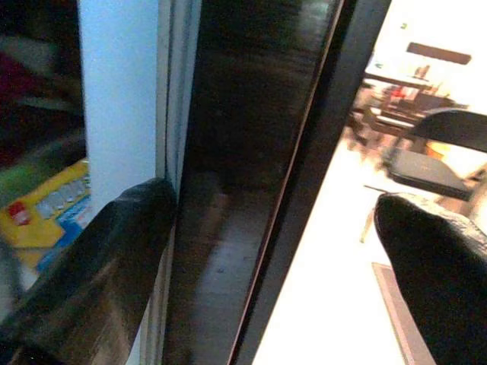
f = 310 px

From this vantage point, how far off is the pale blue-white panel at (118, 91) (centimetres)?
8.5cm
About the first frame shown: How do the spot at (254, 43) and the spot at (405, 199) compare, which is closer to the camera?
the spot at (254, 43)
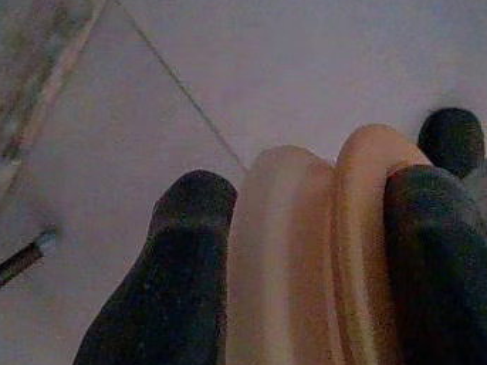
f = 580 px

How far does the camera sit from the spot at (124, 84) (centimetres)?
67.3cm
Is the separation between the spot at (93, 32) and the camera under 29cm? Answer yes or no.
no
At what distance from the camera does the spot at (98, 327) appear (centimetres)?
6.4cm
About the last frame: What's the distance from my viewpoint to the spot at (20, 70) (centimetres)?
68.0cm
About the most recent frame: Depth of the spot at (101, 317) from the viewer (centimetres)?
6.6cm
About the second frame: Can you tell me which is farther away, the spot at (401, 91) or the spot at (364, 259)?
the spot at (401, 91)
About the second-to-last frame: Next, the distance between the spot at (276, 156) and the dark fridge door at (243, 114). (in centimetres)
1.4cm
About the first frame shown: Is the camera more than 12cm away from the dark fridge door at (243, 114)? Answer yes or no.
no
